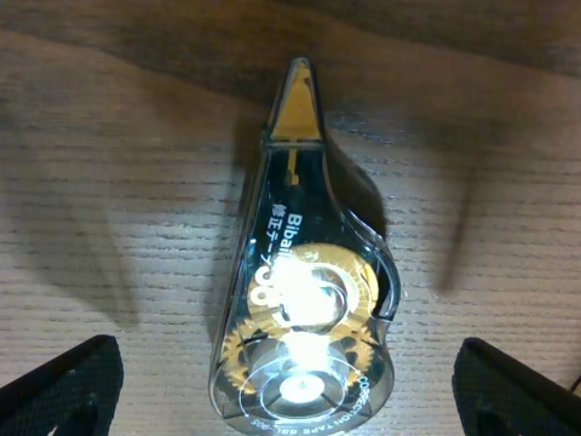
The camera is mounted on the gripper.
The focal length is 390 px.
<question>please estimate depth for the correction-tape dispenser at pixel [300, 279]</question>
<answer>roughly 79 millimetres</answer>
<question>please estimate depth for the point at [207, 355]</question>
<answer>roughly 111 millimetres</answer>
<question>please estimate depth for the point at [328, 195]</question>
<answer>roughly 72 millimetres</answer>
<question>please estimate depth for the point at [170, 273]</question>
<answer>roughly 94 millimetres</answer>
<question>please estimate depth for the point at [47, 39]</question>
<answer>roughly 66 millimetres</answer>
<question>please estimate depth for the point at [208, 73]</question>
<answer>roughly 71 millimetres</answer>
